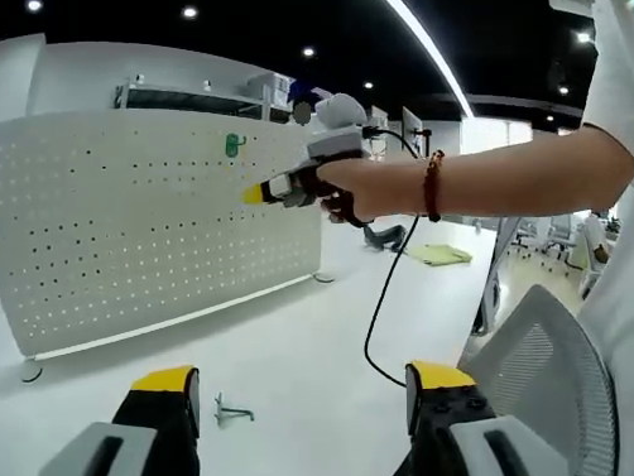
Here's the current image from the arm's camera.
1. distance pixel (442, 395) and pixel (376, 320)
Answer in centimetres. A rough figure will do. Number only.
43
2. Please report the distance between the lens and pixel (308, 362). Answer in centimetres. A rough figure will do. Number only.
36
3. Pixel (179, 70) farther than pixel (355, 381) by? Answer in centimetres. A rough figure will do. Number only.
195
